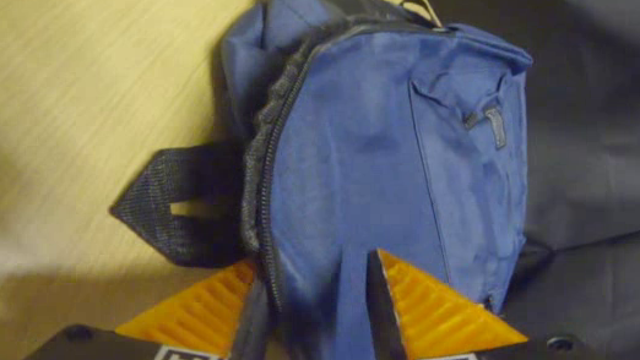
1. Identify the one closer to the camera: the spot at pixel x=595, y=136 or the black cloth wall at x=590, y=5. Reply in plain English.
The black cloth wall at x=590, y=5 is in front.
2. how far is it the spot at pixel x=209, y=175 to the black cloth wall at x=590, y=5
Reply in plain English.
Just about 20.1 inches.
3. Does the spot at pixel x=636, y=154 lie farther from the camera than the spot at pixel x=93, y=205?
yes
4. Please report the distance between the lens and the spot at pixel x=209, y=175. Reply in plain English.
About 7.3 inches.
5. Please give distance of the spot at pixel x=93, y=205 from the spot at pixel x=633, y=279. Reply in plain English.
Around 34.8 inches, point to point.
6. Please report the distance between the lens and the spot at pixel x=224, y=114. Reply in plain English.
8.5 inches, roughly.
